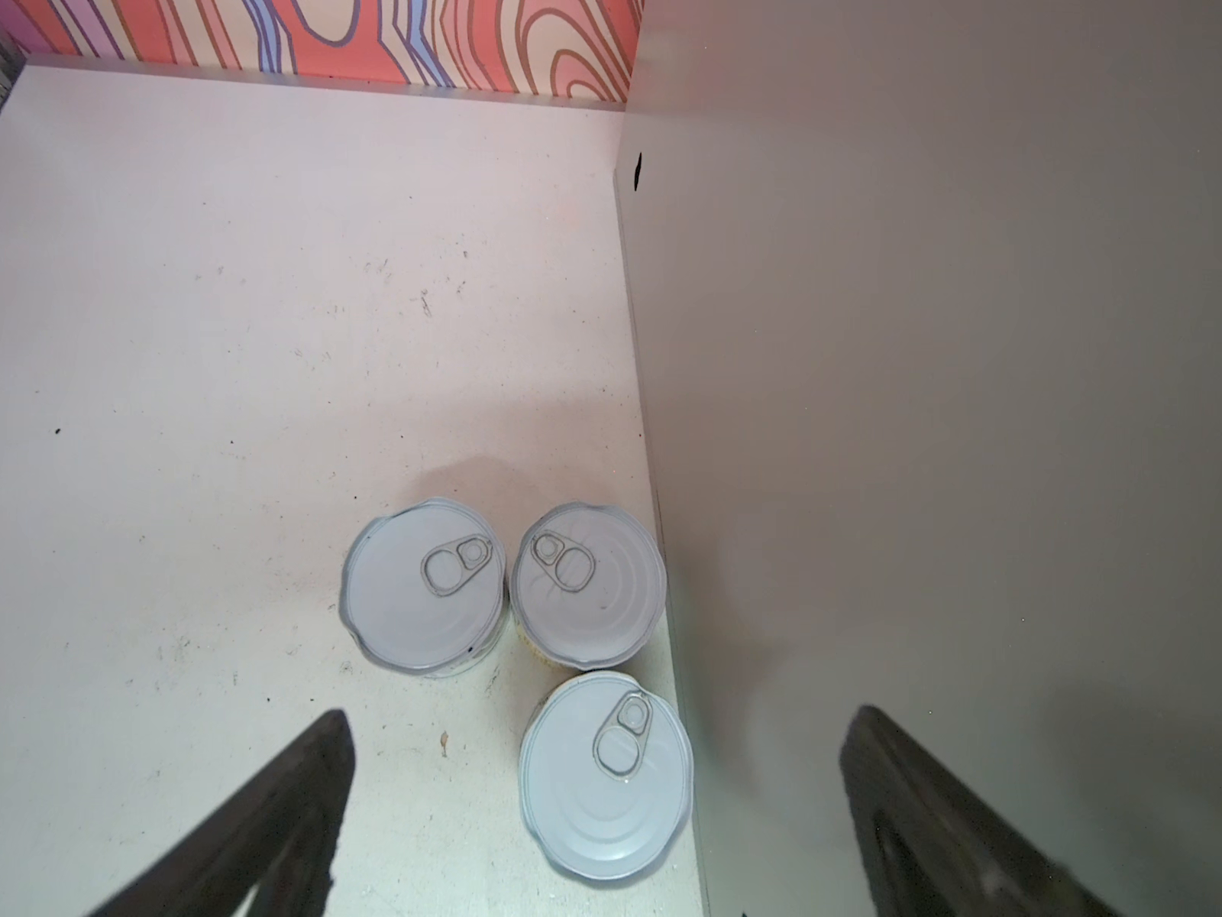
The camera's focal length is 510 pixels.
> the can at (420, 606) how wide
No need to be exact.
Roughly 0.07m
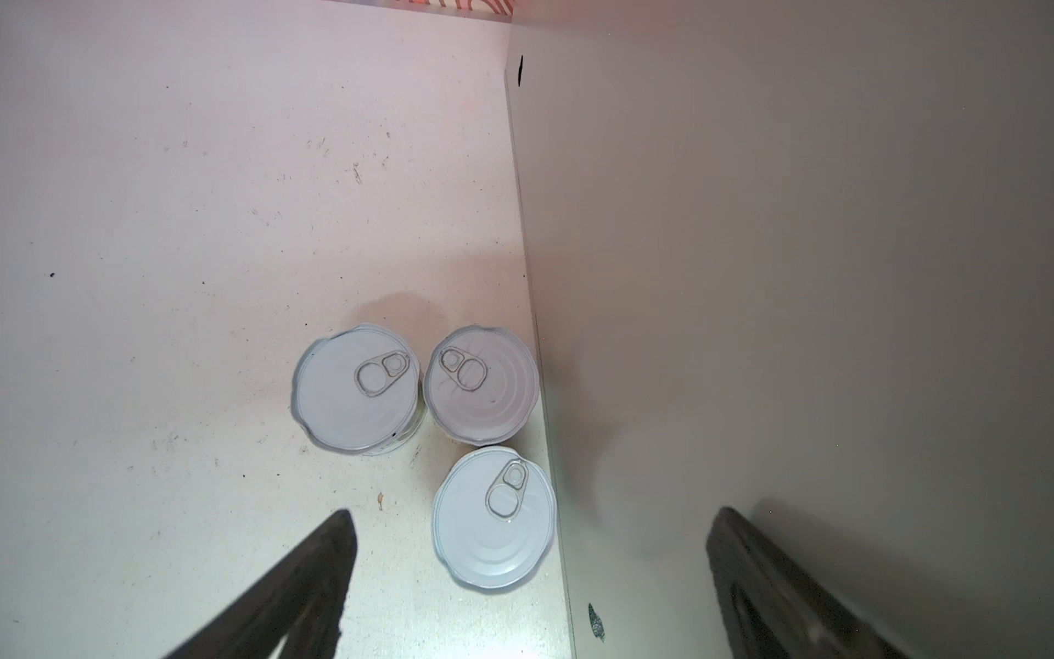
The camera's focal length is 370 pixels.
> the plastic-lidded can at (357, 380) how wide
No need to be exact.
Roughly 0.07m
